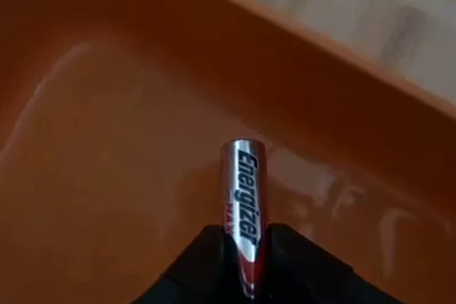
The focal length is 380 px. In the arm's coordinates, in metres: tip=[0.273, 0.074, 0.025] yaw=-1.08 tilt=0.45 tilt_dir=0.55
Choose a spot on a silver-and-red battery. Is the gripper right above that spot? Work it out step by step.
Silver-and-red battery: pixel (243, 152)
Spot straight below the gripper: (238, 244)
Error right in the image ≈ 0.001 m
Error up in the image ≈ 0.025 m
Image right, in the arm's axes = (cos(yaw), sin(yaw)) = (cos(-1.08), sin(-1.08)) = (0.471, -0.882)
Image up, in the arm's axes = (-sin(yaw), cos(yaw)) = (0.882, 0.471)
Move = error right · image right + error up · image up = 0.001 · (0.471, -0.882) + 0.025 · (0.882, 0.471) = (0.023, 0.011) m
Target = tip + move = (0.273, 0.074) + (0.023, 0.011) = (0.296, 0.085) m
Distance to move = √(0.023² + 0.011²) = 0.025 m
Lined up (within 0.02 m)? 0.025 ≥ 0.02, so no
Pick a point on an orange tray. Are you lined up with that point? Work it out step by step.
Orange tray: pixel (59, 83)
Spot straight below the gripper: (238, 244)
Error right in the image ≈ -0.066 m
Error up in the image ≈ 0.058 m
Image right, in the arm's axes = (cos(yaw), sin(yaw)) = (cos(-1.08), sin(-1.08)) = (0.471, -0.882)
Image up, in the arm's axes = (-sin(yaw), cos(yaw)) = (0.882, 0.471)
Move = error right · image right + error up · image up = -0.066 · (0.471, -0.882) + 0.058 · (0.882, 0.471) = (0.020, 0.086) m
Target = tip + move = (0.273, 0.074) + (0.020, 0.086) = (0.293, 0.160) m
Distance to move = √(0.020² + 0.086²) = 0.088 m
Lined up (within 0.02 m)? 0.088 ≥ 0.02, so no
